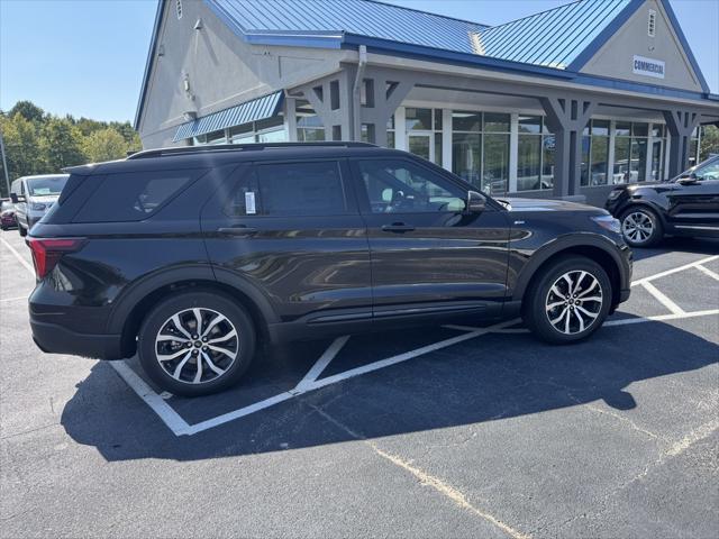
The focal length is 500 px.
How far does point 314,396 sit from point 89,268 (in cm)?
187

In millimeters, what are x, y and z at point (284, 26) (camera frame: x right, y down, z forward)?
(-1867, -6077, 12453)

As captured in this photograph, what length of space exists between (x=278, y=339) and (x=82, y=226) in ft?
5.37

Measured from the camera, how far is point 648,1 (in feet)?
54.3

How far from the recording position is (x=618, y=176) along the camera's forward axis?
20781 millimetres

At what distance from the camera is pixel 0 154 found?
149ft

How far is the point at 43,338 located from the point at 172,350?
91 cm

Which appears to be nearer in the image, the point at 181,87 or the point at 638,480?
the point at 638,480

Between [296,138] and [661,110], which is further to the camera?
[661,110]

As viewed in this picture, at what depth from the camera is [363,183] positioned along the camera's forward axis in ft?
13.3

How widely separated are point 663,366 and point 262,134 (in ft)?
37.9

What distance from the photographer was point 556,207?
15.6 ft

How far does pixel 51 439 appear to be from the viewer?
3350 millimetres

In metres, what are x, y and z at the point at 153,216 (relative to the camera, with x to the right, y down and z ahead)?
(-1.52, -0.39, 3.68)

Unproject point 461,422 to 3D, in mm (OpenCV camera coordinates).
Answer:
(676, 1019, 3312)

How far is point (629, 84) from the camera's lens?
45.6 feet

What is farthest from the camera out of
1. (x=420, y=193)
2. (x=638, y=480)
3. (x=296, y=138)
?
(x=296, y=138)

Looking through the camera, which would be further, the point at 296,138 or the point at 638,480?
the point at 296,138

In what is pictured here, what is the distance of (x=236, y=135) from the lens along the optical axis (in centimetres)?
1477

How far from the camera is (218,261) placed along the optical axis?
146 inches

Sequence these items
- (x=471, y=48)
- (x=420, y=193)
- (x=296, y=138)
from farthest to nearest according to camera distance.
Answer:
(x=471, y=48)
(x=296, y=138)
(x=420, y=193)

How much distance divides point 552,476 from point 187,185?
3129 mm

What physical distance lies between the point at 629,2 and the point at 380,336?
15774mm
